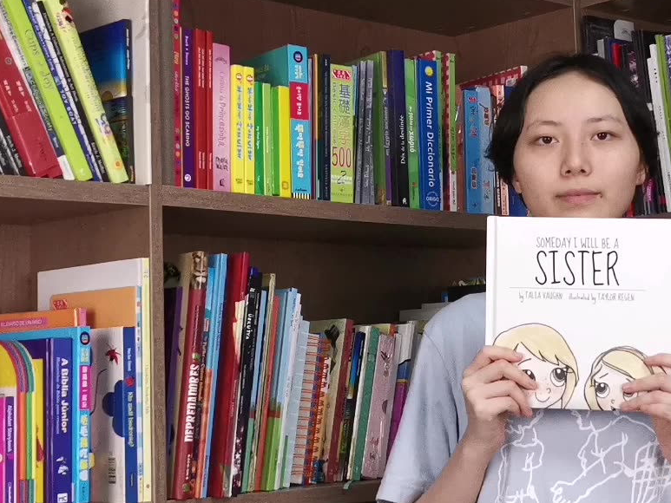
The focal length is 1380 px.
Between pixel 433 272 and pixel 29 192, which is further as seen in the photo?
pixel 433 272

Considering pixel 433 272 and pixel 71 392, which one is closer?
pixel 71 392

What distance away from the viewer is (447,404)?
1.76 metres

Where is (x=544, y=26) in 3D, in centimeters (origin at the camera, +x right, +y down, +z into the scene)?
(39, -42, 256)

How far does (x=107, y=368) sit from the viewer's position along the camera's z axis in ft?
6.22

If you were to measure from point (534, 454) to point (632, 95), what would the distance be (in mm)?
505

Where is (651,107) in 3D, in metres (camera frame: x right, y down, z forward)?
(0.54, -0.25, 2.32)

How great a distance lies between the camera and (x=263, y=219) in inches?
83.9

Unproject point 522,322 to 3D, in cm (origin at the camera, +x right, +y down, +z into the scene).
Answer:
(21, 8, 158)

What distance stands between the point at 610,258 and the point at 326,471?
2.36ft

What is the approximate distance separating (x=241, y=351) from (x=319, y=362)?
165 mm

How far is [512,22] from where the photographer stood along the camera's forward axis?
8.60 ft

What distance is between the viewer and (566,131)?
1.77 metres

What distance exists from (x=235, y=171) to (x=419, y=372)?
470 mm

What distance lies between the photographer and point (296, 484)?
209cm

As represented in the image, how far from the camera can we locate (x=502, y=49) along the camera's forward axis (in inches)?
104

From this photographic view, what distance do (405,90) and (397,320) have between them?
1.61ft

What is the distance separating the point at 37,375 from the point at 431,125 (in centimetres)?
85

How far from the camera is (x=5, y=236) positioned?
6.99 ft

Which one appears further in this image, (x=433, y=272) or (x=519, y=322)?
(x=433, y=272)

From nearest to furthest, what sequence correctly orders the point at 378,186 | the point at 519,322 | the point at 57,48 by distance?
the point at 519,322 → the point at 57,48 → the point at 378,186

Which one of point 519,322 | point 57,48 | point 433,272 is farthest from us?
point 433,272

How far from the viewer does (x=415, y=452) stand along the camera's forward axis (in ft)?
5.73
